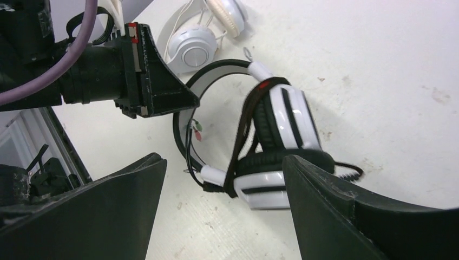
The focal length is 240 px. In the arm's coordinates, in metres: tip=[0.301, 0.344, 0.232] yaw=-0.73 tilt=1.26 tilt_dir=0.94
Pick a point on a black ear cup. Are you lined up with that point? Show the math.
Black ear cup: at (267, 132)
Going straight down, the gripper lands at: (246, 176)
Error right in the image ≈ 0.021 m
Error up in the image ≈ 0.039 m
Image right, in the arm's axes = (cos(yaw), sin(yaw)) = (cos(-0.73), sin(-0.73)) = (0.745, -0.667)
Image up, in the arm's axes = (-sin(yaw), cos(yaw)) = (0.667, 0.745)
Move = error right × image right + error up × image up = 0.021 × (0.745, -0.667) + 0.039 × (0.667, 0.745) = (0.042, 0.015) m
New position = tip + move = (0.301, 0.344) + (0.042, 0.015) = (0.343, 0.359) m
Length of the move = √(0.042² + 0.015²) = 0.045 m
Lined up (within 0.02 m)? 0.045 ≥ 0.02, so no
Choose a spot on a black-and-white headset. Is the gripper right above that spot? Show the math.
Black-and-white headset: at (286, 131)
Going straight down, the gripper lands at: (246, 176)
Error right in the image ≈ 0.038 m
Error up in the image ≈ 0.037 m
Image right, in the arm's axes = (cos(yaw), sin(yaw)) = (cos(-0.73), sin(-0.73)) = (0.745, -0.667)
Image up, in the arm's axes = (-sin(yaw), cos(yaw)) = (0.667, 0.745)
Move = error right × image right + error up × image up = 0.038 × (0.745, -0.667) + 0.037 × (0.667, 0.745) = (0.053, 0.002) m
New position = tip + move = (0.301, 0.344) + (0.053, 0.002) = (0.354, 0.346) m
Length of the move = √(0.053² + 0.002²) = 0.053 m
Lined up (within 0.02 m)? 0.053 ≥ 0.02, so no
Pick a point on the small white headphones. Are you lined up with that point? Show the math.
Small white headphones: at (188, 44)
Going straight down, the gripper lands at: (246, 176)
Error right in the image ≈ -0.112 m
Error up in the image ≈ 0.243 m
Image right, in the arm's axes = (cos(yaw), sin(yaw)) = (cos(-0.73), sin(-0.73)) = (0.745, -0.667)
Image up, in the arm's axes = (-sin(yaw), cos(yaw)) = (0.667, 0.745)
Move = error right × image right + error up × image up = -0.112 × (0.745, -0.667) + 0.243 × (0.667, 0.745) = (0.079, 0.256) m
New position = tip + move = (0.301, 0.344) + (0.079, 0.256) = (0.380, 0.600) m
Length of the move = √(0.079² + 0.256²) = 0.268 m
Lined up (within 0.02 m)? 0.268 ≥ 0.02, so no
